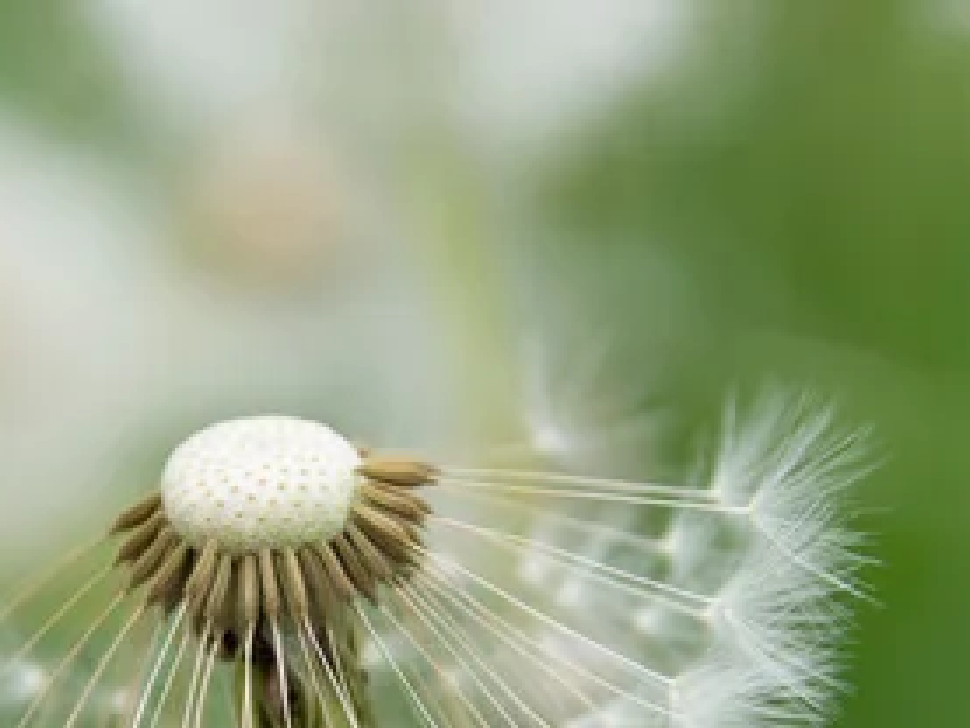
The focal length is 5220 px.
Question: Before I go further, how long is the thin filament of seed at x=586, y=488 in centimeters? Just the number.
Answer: 1.3

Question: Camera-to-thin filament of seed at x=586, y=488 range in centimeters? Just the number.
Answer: 23.1

